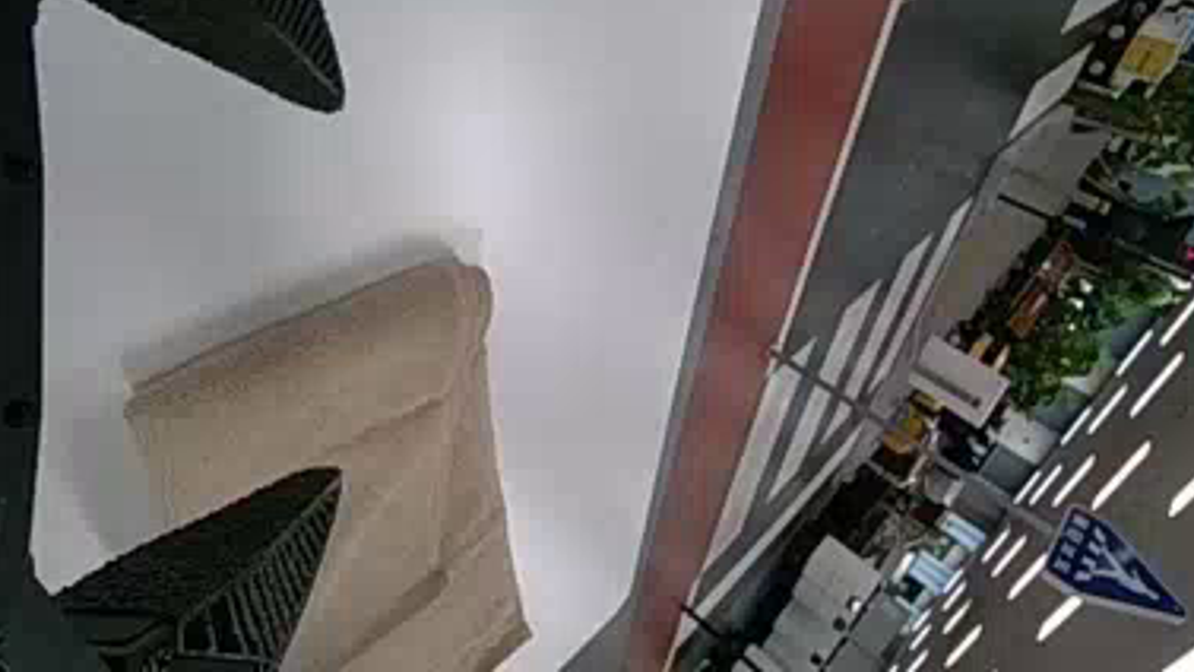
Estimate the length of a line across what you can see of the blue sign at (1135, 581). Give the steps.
True size ≈ 55.9 cm
Opposite edges: (1055, 541), (1183, 605)
Apparent size = √((1183 − 1055)² + (605 − 541)²) = 143 px
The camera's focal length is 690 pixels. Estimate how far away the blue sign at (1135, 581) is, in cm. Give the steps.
Depth = focal length × true size / apparent size = 690 × 55.9 / 143 = 269.7 cm
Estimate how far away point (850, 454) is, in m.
7.121
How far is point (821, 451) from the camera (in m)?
5.930
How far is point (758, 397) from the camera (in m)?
3.952
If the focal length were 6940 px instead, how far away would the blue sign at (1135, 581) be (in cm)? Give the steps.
Depth = focal length × true size / apparent size = 6940 × 55.9 / 143 = 2712.9 cm
